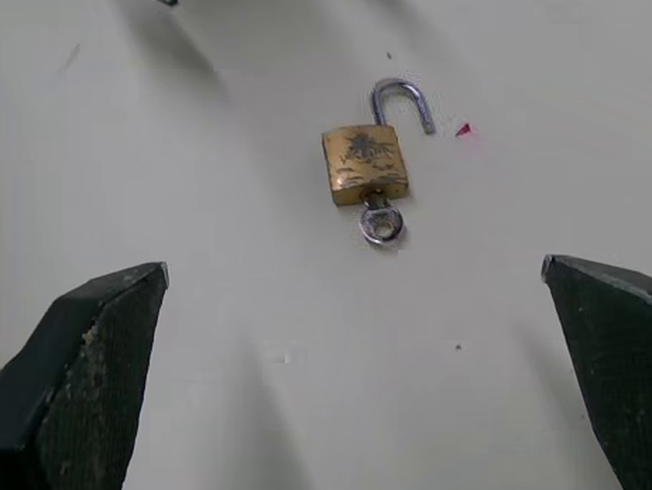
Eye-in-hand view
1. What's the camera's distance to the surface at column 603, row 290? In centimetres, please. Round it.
Approximately 9 centimetres.
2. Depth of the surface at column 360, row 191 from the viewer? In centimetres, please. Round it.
Approximately 17 centimetres.
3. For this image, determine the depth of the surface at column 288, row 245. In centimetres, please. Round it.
The surface at column 288, row 245 sits about 17 centimetres away.
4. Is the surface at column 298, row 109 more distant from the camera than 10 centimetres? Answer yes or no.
yes
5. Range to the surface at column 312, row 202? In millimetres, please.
175 millimetres from the camera.
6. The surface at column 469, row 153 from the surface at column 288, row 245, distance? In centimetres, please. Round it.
Around 7 centimetres, point to point.
